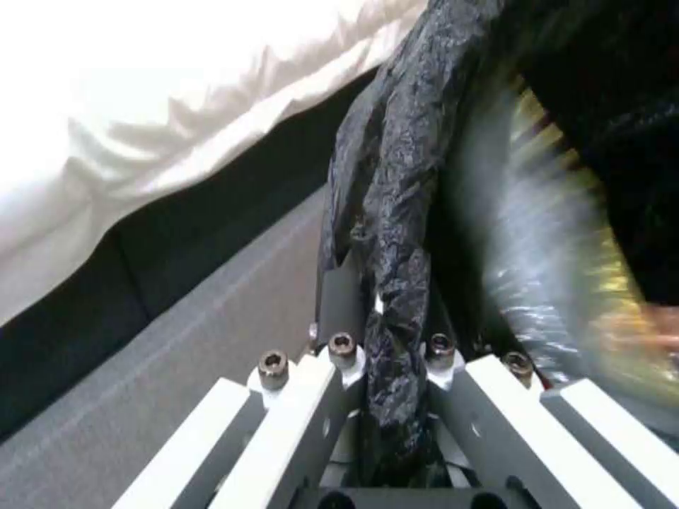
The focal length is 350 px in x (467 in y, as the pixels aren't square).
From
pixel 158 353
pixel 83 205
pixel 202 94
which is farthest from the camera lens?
pixel 158 353

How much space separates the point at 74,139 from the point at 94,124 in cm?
1.7

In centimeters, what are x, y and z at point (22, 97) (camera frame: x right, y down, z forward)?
(-23.2, -8.8, 25.0)

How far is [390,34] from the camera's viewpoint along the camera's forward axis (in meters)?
0.572

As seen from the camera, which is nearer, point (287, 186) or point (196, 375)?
point (196, 375)

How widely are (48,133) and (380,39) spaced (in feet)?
1.496

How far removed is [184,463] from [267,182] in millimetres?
463

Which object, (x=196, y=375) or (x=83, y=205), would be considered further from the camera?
(x=196, y=375)

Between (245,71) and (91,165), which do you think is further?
(245,71)

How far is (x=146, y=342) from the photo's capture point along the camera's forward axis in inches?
16.29

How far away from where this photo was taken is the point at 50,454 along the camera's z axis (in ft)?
1.139

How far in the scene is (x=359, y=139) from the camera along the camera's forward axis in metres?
0.133

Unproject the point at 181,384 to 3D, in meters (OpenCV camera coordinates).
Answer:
(-0.204, 0.121, 0.439)

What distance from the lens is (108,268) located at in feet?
1.231

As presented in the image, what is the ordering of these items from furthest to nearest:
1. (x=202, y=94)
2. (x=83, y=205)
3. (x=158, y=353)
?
(x=158, y=353) > (x=202, y=94) > (x=83, y=205)

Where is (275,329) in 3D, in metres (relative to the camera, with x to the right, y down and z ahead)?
(-0.106, 0.086, 0.556)

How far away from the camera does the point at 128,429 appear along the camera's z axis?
399 millimetres

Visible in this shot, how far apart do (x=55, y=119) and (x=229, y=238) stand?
0.239 meters

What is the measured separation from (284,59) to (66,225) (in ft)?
0.880

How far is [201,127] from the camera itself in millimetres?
369

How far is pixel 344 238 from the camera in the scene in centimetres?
13.2

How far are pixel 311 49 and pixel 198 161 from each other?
0.189 m

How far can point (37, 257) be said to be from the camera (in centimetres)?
28.6
